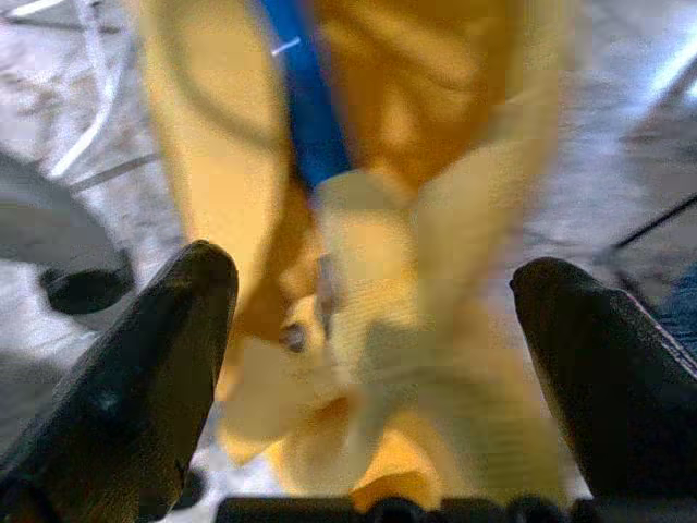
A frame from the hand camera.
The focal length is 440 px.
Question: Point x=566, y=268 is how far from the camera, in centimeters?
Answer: 9.7 cm

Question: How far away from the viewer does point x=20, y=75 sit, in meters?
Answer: 0.965 m

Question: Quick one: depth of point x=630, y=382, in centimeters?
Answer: 6.6 cm

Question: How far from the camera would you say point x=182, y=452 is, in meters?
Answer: 0.074 m

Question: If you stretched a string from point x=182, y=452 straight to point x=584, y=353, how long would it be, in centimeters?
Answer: 7.1 cm

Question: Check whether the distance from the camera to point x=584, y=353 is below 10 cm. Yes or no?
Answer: yes

